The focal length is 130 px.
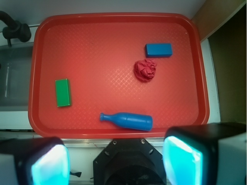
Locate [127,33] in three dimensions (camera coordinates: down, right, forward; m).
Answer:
(-0.161, 0.027, 0.331)

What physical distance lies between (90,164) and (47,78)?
0.771ft

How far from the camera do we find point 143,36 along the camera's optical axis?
0.330 meters

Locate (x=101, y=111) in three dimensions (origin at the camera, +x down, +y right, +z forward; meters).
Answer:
(0.040, -0.037, 0.306)

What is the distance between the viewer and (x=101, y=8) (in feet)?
1.037

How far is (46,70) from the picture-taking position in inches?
12.58

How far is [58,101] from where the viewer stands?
30.2cm

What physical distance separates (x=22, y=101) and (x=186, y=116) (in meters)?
0.417

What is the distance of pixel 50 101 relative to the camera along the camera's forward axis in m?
0.310

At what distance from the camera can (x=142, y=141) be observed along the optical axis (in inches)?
10.77

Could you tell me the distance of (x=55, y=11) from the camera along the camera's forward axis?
31.3 cm

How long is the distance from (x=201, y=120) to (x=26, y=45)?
1.616 feet

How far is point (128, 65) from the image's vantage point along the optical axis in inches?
12.63

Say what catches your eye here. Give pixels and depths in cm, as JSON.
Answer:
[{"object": "green block", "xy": [62, 93], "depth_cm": 30.2}, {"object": "small blue block", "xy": [158, 50], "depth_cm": 31.5}, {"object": "blue pin", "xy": [127, 121], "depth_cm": 27.5}, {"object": "crumpled red ball", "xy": [145, 70], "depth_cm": 30.3}]

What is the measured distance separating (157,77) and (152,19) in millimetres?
158
